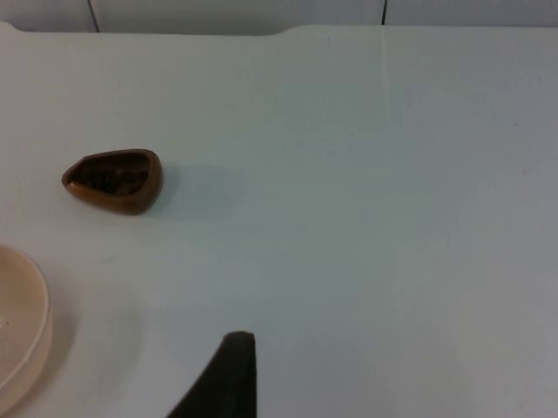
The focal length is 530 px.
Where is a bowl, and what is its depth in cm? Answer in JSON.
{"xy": [26, 321], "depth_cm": 43.3}
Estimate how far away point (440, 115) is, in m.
0.60
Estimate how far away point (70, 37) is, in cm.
72.4
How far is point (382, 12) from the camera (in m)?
0.72
